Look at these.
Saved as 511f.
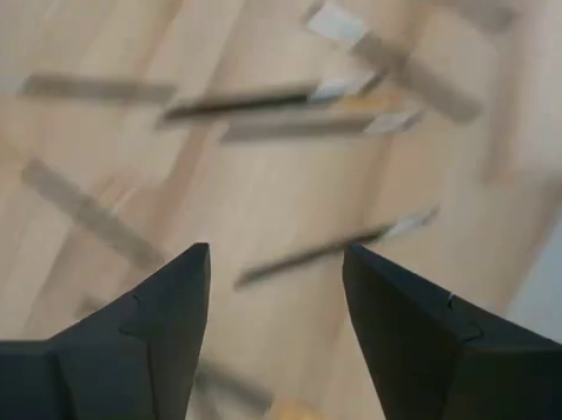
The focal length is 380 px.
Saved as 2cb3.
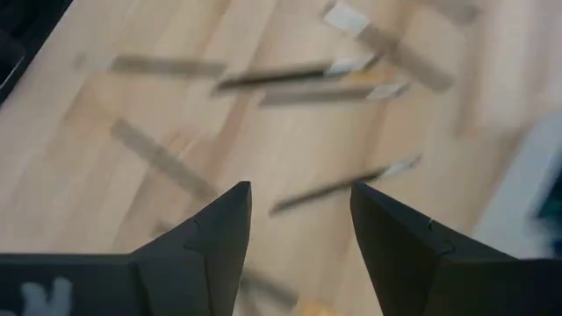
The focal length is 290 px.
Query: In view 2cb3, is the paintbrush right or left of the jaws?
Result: right
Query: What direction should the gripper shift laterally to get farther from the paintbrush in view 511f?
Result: left
